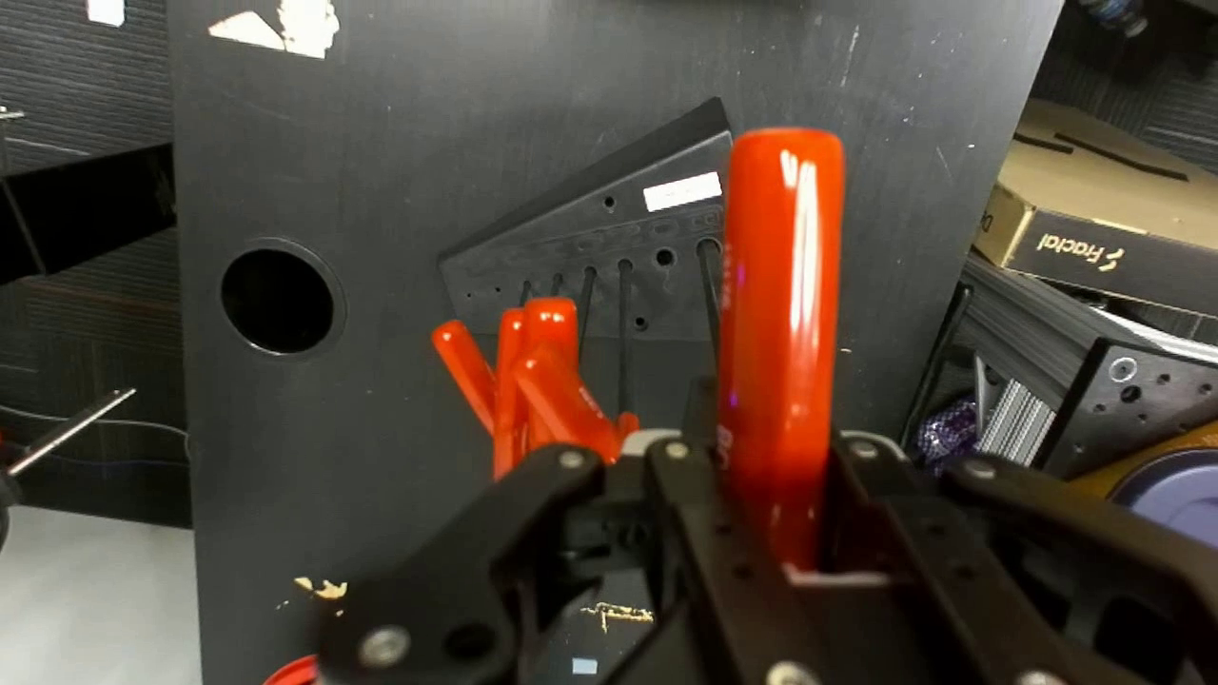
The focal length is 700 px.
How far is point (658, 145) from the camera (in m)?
0.398
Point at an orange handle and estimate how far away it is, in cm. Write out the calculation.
Pixel: (786, 315)
Edges: (718, 345), (834, 351)
Size in pixels = sqrt((834 - 718)^2 + (351 - 345)^2) = 116 px
True size: about 2.1 cm
Depth = focal length * true size / size in pixels = 700 * 2.1 / 116 = 12.7 cm
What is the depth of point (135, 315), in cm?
127.4
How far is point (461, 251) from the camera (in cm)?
43.1
